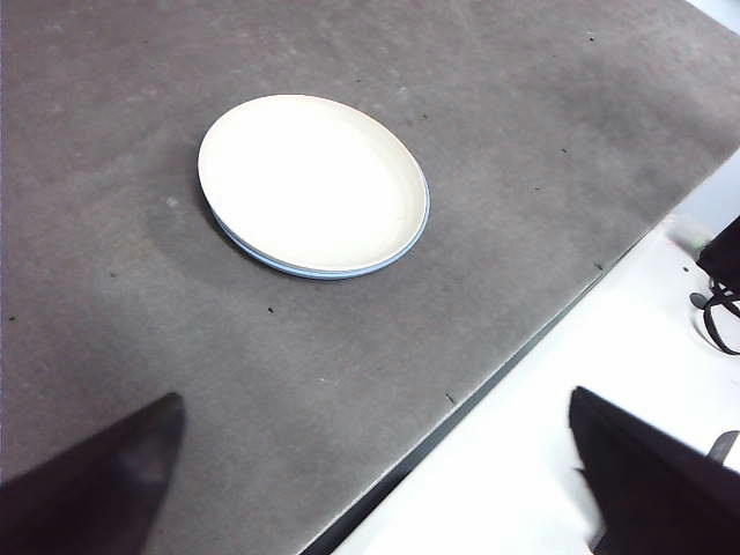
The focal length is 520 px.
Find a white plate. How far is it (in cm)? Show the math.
Position in the image: (312, 185)
Edges: (201, 186), (426, 186)
Size in the image = 426 - 201 = 225 px
Actual size ~ 20.4 cm
Depth = focal length * actual size / size in the image = 520 * 20.4 / 225 = 47.1 cm
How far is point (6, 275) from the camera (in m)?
0.39
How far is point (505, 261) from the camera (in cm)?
49.5
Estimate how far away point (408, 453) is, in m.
0.38
